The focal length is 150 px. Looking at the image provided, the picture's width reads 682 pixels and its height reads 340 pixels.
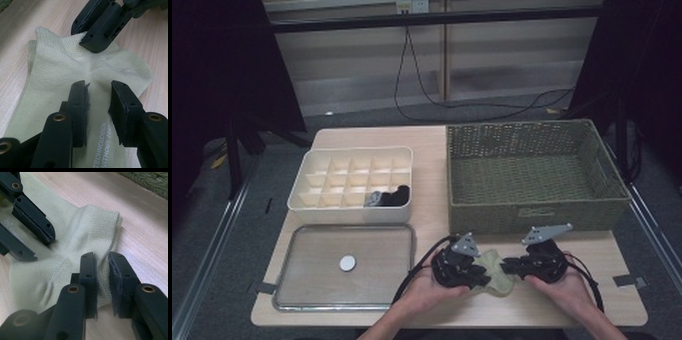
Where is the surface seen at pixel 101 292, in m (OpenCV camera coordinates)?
(0.011, 0.022, 0.089)

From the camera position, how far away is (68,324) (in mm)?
48

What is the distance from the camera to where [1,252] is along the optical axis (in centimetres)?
10.9

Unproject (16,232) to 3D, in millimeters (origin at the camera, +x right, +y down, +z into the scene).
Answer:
(-62, -22, 141)

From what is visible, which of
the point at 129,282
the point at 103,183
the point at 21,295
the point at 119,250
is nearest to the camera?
the point at 129,282

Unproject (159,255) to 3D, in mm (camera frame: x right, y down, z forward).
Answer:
(55, 0, 108)

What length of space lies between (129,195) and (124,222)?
1.21 inches

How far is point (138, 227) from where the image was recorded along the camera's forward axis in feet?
0.401

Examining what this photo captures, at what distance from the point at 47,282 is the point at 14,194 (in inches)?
2.89

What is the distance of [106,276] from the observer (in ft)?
0.302

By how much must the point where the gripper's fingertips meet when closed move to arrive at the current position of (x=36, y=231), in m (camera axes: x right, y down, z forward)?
(-0.051, -0.027, 0.015)

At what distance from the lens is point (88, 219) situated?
0.331 feet

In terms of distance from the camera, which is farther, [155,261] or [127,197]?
[127,197]

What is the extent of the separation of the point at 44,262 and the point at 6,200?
105 mm

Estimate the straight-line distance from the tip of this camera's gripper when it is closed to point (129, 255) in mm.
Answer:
24

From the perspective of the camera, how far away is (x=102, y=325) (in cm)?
10.0

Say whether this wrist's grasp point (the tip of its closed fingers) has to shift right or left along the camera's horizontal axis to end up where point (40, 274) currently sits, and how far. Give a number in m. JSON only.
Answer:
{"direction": "left", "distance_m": 0.040}

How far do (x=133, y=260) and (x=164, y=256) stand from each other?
0.85 inches

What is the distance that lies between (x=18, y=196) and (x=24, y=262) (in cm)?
5.3

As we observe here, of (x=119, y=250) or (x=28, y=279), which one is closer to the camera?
(x=28, y=279)

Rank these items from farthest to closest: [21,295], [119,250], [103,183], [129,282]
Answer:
[103,183] > [119,250] > [21,295] > [129,282]

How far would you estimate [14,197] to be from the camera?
120mm

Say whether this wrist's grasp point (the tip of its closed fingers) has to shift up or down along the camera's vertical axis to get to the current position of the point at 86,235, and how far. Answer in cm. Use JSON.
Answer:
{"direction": "up", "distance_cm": 1.9}

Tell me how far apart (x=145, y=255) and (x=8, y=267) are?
0.388 ft

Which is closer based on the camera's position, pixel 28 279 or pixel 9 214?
pixel 28 279

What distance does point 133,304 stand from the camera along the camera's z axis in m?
0.070

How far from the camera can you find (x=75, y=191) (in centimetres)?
15.8
